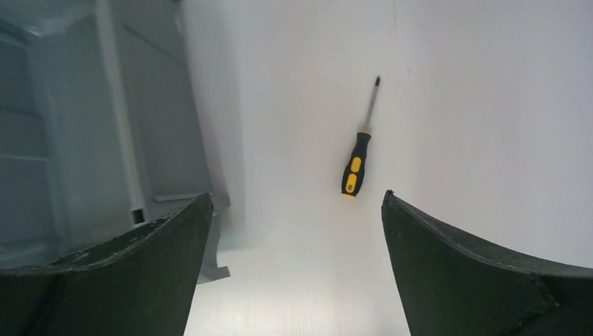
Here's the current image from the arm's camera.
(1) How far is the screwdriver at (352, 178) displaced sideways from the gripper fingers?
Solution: 67 mm to the right
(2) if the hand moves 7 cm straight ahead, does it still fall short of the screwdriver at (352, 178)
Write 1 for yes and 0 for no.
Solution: 1
